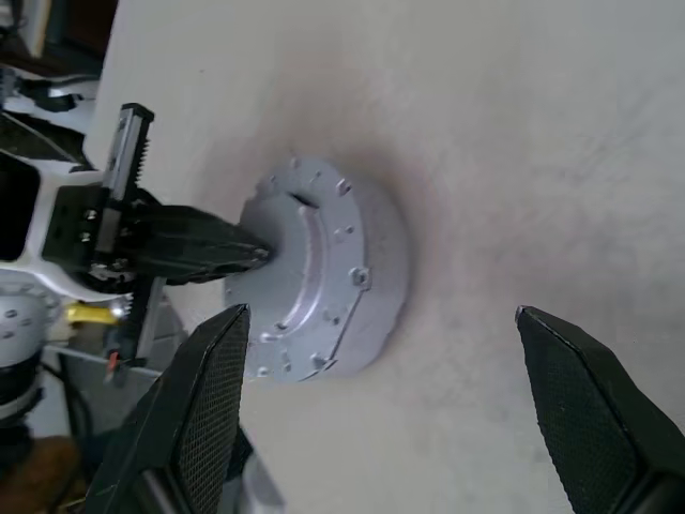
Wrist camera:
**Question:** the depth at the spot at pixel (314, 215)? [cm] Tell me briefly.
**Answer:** The camera sees the spot at pixel (314, 215) at a depth of 16.4 centimetres.

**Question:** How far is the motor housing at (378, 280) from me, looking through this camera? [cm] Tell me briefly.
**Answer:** The motor housing at (378, 280) has a depth from the camera of 15.3 centimetres.

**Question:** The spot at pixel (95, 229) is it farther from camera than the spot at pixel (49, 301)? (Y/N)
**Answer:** N

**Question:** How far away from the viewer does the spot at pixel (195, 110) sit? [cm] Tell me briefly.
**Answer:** Looking through the camera, the spot at pixel (195, 110) is about 33.6 centimetres away.

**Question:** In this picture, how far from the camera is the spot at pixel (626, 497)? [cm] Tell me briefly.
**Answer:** Relative to the camera, the spot at pixel (626, 497) sits at a depth of 6.2 centimetres.

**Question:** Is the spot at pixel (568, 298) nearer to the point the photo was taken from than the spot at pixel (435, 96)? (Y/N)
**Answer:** Y

